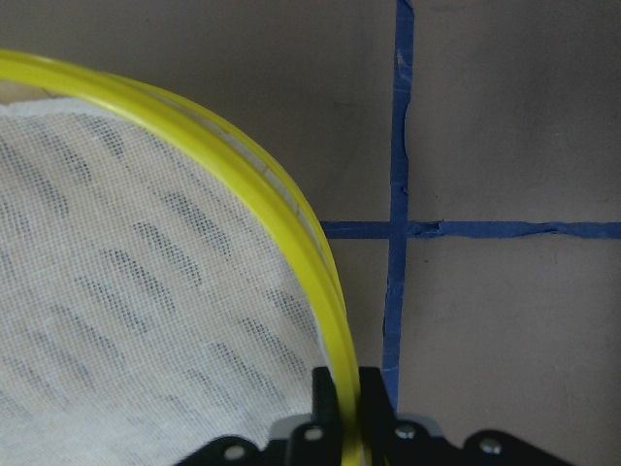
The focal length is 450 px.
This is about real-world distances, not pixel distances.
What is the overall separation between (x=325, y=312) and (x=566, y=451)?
9.97 inches

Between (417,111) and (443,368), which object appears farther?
(443,368)

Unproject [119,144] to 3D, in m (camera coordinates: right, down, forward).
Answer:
(-0.061, -0.028, 0.144)

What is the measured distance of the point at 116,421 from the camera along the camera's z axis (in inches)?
6.62

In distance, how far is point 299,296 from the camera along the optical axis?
0.497ft

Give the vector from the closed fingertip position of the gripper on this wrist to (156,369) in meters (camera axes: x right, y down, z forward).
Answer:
(-0.068, -0.009, 0.002)

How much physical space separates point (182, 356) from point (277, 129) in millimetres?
133

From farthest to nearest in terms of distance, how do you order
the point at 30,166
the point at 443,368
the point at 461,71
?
the point at 443,368 > the point at 461,71 > the point at 30,166

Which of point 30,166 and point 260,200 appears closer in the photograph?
point 260,200

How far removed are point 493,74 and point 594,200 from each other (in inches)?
3.75

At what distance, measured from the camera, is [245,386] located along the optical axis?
0.535 ft

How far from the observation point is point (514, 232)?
26.2 centimetres

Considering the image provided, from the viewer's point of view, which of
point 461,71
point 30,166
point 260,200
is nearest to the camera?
point 260,200

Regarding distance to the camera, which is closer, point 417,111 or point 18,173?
point 18,173

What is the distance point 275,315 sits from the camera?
0.155 metres

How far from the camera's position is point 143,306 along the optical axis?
0.518ft

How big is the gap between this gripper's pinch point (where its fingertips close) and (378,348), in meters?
0.112

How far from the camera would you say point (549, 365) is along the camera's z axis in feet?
0.908

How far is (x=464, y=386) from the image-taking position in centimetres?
27.5

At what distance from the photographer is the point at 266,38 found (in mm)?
237

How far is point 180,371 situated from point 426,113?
0.593 ft

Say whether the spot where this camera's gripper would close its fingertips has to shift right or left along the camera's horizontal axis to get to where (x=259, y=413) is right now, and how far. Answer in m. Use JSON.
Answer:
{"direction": "left", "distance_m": 0.031}

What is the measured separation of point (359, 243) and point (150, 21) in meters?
0.161

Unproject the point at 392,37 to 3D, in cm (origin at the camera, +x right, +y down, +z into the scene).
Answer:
(4.3, -10.4, 24.0)

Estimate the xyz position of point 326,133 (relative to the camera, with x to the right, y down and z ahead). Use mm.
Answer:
(8, -54, 246)

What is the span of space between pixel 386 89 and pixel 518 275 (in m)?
0.133

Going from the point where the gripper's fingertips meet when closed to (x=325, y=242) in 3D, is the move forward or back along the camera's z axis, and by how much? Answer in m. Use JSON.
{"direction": "forward", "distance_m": 0.060}
